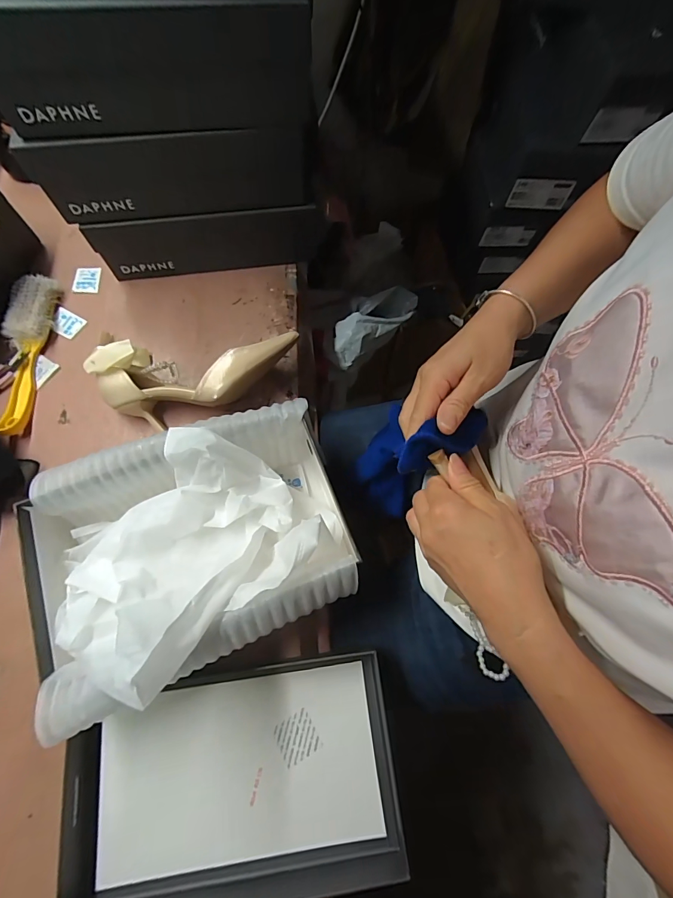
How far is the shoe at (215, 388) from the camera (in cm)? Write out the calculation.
Opposite edges: (83, 366), (284, 356)
Actual size across the view ≈ 25.1 cm
Apparent size = sqrt((284 - 83)^2 + (366 - 356)^2) = 201 px
Focal length ≈ 400 px
Distance from the camera = focal length * actual size / apparent size = 400 * 25.1 / 201 = 50.0 cm
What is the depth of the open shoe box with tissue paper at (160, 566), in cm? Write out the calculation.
Opposite edges: (43, 614), (342, 513)
Actual size across the view ≈ 31.8 cm
Apparent size = sqrt((342 - 43)^2 + (614 - 513)^2) = 316 px
Distance from the camera = focal length * actual size / apparent size = 400 * 31.8 / 316 = 40.3 cm
